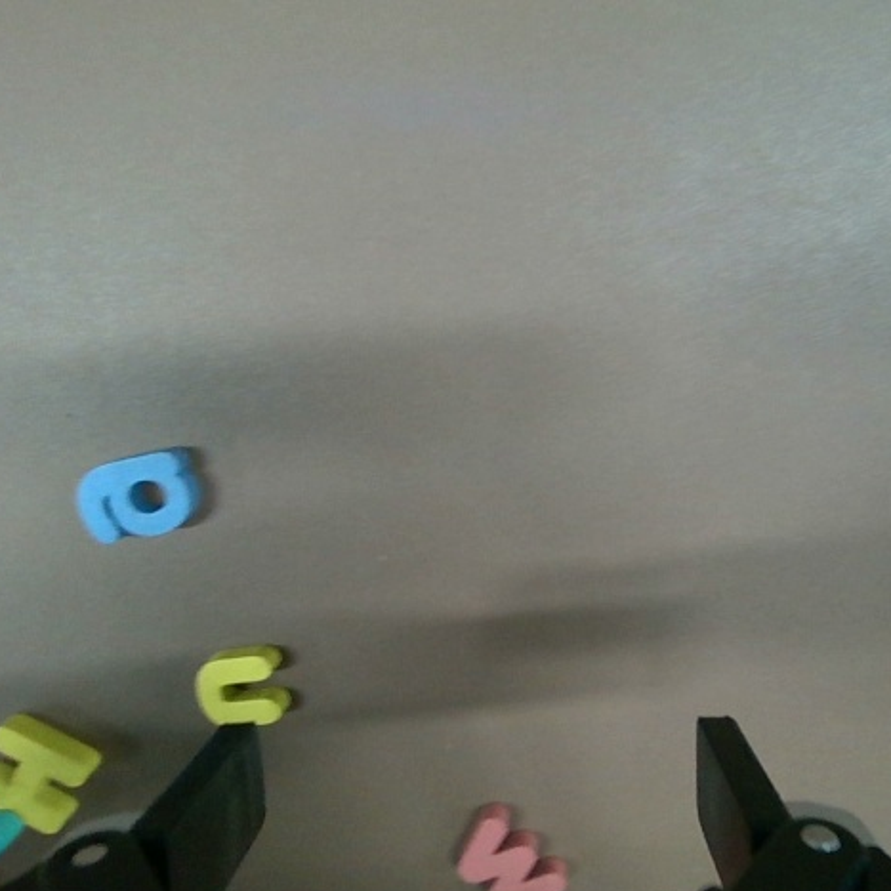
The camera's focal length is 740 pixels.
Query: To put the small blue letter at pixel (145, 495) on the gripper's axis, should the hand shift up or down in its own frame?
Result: Up.
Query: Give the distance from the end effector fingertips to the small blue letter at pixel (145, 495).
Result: About 0.125 m.
